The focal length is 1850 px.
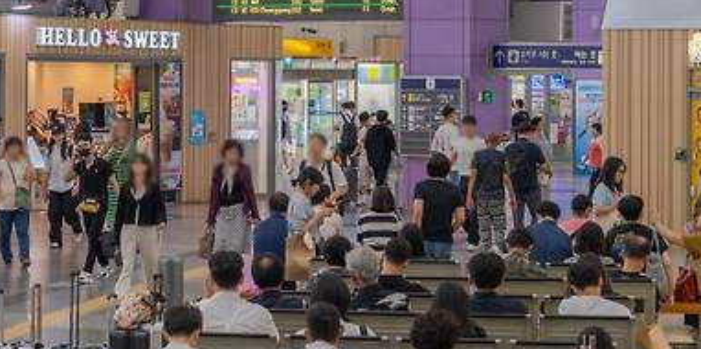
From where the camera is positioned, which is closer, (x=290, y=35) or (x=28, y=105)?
(x=28, y=105)

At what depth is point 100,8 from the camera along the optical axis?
102 ft

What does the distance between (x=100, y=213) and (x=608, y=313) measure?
9.77m

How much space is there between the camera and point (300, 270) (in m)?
14.4

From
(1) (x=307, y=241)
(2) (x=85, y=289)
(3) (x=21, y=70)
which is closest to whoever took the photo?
(1) (x=307, y=241)

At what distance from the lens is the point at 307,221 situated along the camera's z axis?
51.5 ft

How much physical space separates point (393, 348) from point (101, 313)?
25.1 feet

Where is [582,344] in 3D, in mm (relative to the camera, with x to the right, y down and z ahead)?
(1010, 739, 8098)

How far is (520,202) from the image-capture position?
21.1 metres

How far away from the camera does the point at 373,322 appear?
1026 cm

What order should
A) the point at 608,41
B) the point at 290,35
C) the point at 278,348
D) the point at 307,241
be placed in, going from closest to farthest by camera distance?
the point at 278,348, the point at 307,241, the point at 608,41, the point at 290,35

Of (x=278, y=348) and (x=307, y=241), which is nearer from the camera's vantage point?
(x=278, y=348)

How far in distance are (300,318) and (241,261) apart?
0.61 meters

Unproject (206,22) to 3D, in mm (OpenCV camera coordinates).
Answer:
(-2404, -2527, 30756)

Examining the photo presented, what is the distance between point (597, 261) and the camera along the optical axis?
10.6 m

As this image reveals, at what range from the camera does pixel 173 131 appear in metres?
30.0

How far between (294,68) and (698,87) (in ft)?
42.3

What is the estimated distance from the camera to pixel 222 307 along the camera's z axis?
10.0 m

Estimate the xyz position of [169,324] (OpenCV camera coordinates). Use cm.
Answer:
(-86, 71, 875)

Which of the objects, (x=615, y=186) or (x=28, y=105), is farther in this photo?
(x=28, y=105)

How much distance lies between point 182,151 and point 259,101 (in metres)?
1.60

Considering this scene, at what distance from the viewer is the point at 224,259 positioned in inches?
396

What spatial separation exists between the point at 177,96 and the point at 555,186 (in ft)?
30.5
